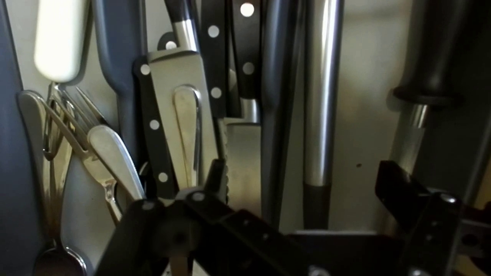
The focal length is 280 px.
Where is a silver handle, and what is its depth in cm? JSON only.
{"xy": [321, 96], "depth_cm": 17.0}
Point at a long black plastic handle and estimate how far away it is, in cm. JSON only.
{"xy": [278, 96], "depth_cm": 17.9}
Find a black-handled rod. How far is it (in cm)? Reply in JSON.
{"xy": [417, 114], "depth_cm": 17.3}
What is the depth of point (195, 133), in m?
0.196
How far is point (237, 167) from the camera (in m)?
0.203
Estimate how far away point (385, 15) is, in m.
0.172
